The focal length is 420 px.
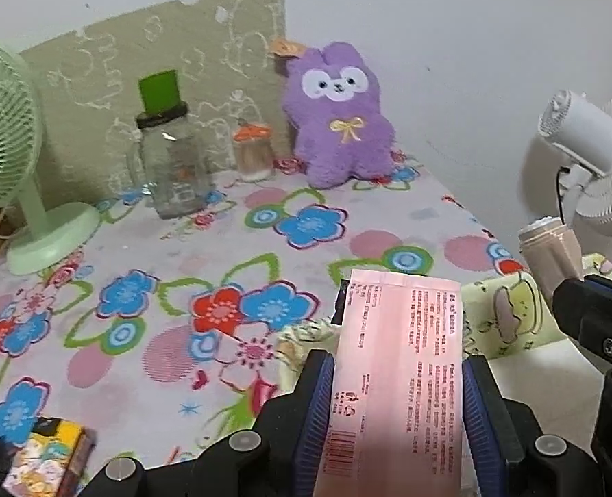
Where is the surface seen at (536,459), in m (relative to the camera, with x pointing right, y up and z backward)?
(0.041, -0.040, -0.063)

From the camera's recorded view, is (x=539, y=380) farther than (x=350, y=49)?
No

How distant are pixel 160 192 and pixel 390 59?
0.409 meters

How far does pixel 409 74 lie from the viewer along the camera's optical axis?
25.28 inches

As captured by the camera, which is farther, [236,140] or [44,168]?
[44,168]

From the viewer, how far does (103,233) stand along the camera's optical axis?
55.7 centimetres

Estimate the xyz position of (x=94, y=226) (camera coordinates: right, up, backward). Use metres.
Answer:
(-0.317, 0.032, -0.571)

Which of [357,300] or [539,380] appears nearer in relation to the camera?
[357,300]

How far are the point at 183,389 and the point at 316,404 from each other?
0.242 m

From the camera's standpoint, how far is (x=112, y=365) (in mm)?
337

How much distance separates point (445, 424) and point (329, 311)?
25.3 cm

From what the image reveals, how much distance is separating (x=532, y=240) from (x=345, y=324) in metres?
0.071

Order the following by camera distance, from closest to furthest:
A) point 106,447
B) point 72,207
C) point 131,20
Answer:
1. point 106,447
2. point 131,20
3. point 72,207

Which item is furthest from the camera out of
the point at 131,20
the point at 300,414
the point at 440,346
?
the point at 131,20

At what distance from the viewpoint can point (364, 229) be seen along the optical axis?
1.494ft

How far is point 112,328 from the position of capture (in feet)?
1.247

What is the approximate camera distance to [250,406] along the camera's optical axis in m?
0.285

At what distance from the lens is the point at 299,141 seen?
0.565 m

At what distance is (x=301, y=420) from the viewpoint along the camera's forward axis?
8.7 cm

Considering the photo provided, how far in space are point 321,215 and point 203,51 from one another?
325 mm

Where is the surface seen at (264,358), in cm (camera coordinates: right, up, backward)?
(-3.4, -8.5, -32.1)

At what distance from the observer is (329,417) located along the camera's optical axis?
10.9 cm

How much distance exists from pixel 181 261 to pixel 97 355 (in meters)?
0.148
